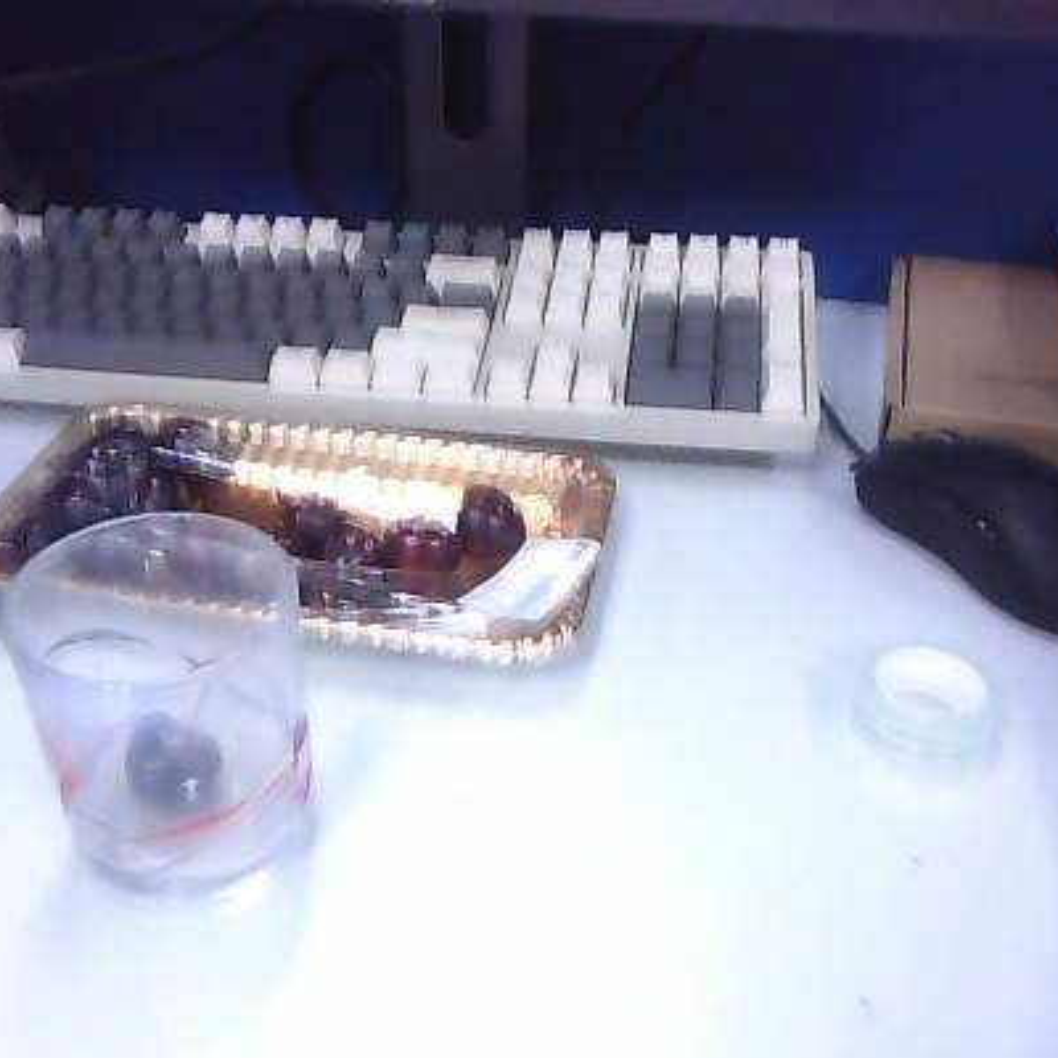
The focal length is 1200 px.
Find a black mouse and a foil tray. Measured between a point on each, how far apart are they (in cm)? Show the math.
Black mouse: pixel (1030, 535), depth ≈ 45.2 cm
Foil tray: pixel (249, 464), depth ≈ 52.1 cm
Gap in the image plane ≈ 30.7 cm
Depth gap = 52.1 − 45.2 = 6.9 cm
Straight-line distance = √(gap in the image plane² + depth gap²) = √(30.7² + 6.9²) = 31.5 cm
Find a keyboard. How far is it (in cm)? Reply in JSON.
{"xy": [667, 342], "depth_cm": 54.7}
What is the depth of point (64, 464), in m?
0.495
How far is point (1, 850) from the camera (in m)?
0.372
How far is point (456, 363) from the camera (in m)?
0.542
